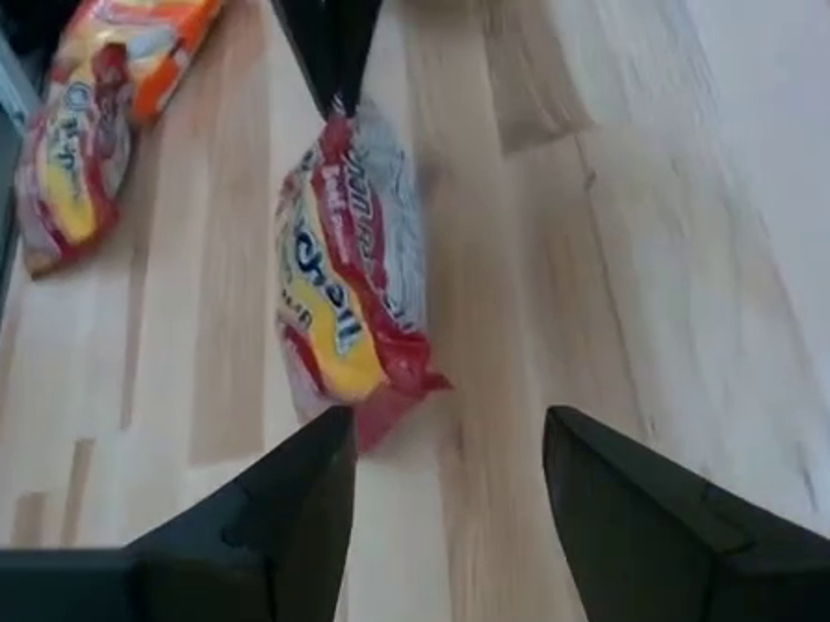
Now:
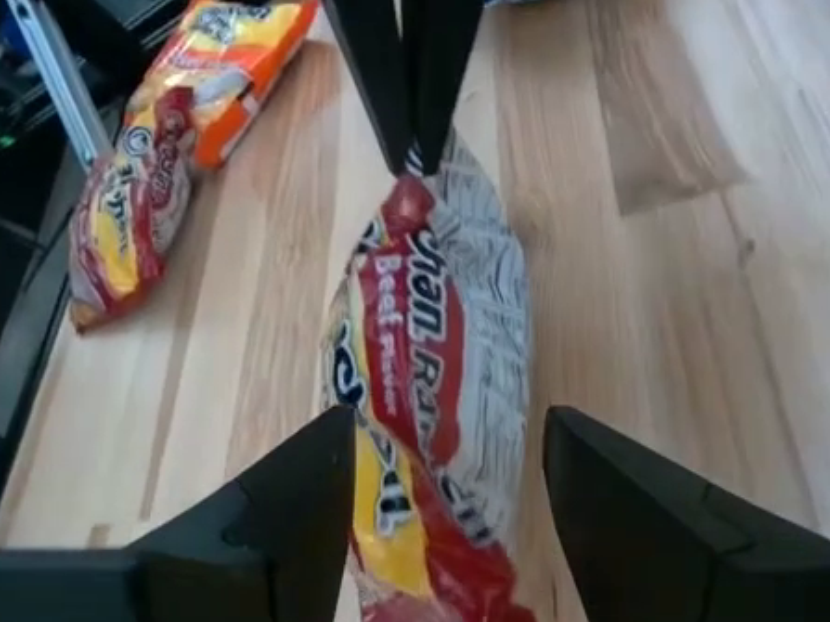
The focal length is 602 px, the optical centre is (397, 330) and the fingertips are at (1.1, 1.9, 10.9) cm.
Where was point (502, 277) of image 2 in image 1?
[400, 189]
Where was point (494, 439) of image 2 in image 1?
[408, 287]
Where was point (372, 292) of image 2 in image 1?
[322, 189]
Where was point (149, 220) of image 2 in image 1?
[99, 169]
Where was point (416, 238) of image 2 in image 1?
[347, 154]
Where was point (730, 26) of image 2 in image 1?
[583, 3]
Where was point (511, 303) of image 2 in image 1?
[408, 207]
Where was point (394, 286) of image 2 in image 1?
[337, 185]
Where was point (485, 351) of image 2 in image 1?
[397, 231]
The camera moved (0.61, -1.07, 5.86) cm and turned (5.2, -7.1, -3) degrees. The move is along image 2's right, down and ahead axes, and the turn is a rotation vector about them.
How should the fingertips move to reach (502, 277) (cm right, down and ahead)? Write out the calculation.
Same point in image 1: (400, 189)
Lens distortion: too large to triangulate
Estimated depth ≈ 15.1 cm
Right of the camera = (x − centre x) × depth / focal length = (502 − 397) × 15.1 / 602 = 2.6 cm
Down from the camera = (y − centre y) × depth / focal length = (277 − 330) × 15.1 / 602 = -1.3 cm
From the fingertips = (right, down, depth) − fingertips = (2.6, -1.3, 15.1) − (1.1, 1.9, 10.9) = (1.5, -3.2, 4.2) cm
Between the fingers? no
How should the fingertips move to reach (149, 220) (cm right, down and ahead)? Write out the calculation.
Same point in image 1: (99, 169)
Lens distortion: small
With the camera's turn undone = (99, 169) rotated by (-5.2, 7.1, 3) degrees = (198, 220)
Disparity in x = 198 − 149 = 49 px
Pixels from centre = 198 − 397 = -199 px
Depth = (focal length × move right − pixels from centre × move ahead) / disparity = (602 × 0.61 − (-199) × 5.86) / 49 = (367.22 − (-1166.14)) / 49 = 1533.36 / 49 = 31.3 cm
Right of the camera = (x − centre x) × depth / focal length = (149 − 397) × 31.3 / 602 = -12.9 cm
Down from the camera = (y − centre y) × depth / focal length = (220 − 330) × 31.3 / 602 = -5.7 cm
From the fingertips = (right, down, depth) − fingertips = (-12.9, -5.7, 31.3) − (1.1, 1.9, 10.9) = (-14.0, -7.6, 20.4) cm
Between the fingers? no
